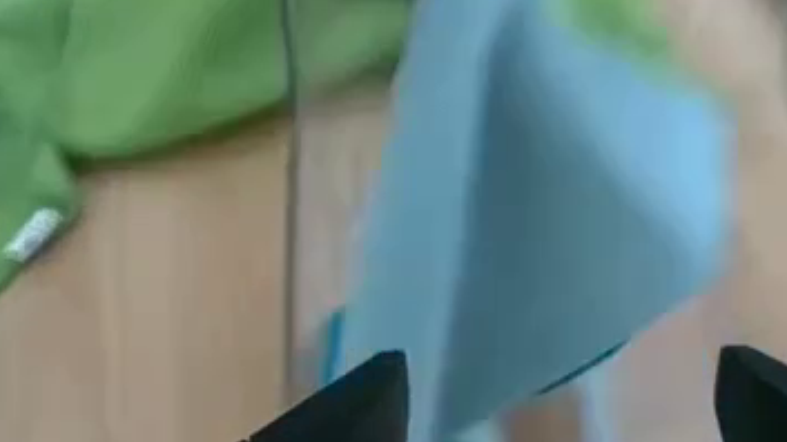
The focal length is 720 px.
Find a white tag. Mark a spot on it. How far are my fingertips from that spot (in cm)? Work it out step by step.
Where the fingertips would meet: pixel (562, 376), depth ≈ 10.9 cm
White tag: pixel (39, 228), depth ≈ 26.8 cm
Ahead = object depth − fingertip depth = 26.8 − 10.9 = 15.9 cm
Right of the fingertips ≈ -18.1 cm
Down from the fingertips ≈ -2.8 cm
Distance = √(ahead² + right² + down²) = √(15.9² + (-18.1)² + (-2.8)²) = 24.3 cm
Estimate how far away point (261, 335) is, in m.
0.259
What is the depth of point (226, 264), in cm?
27.6
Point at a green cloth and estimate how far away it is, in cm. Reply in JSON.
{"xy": [119, 61], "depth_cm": 29.3}
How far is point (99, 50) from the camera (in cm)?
29.6
